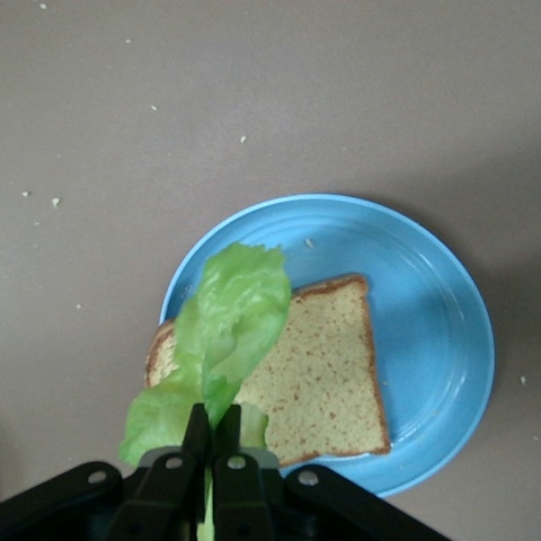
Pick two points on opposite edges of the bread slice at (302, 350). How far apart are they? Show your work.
Actual size ≈ 10.4 cm
Edge pixels: (294, 291), (318, 455)
Size in pixels = √((318 − 294)² + (455 − 291)²) = 166 px
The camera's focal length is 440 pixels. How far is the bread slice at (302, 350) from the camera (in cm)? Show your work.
Depth = focal length × actual size ÷ size in pixels = 440 × 10.4 ÷ 166 = 27.6 cm
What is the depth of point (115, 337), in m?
0.32
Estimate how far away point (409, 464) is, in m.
0.27
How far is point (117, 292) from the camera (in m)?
0.32
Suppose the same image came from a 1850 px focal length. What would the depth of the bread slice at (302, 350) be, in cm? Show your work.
Depth = focal length × actual size ÷ size in pixels = 1850 × 10.4 ÷ 166 = 115.9 cm
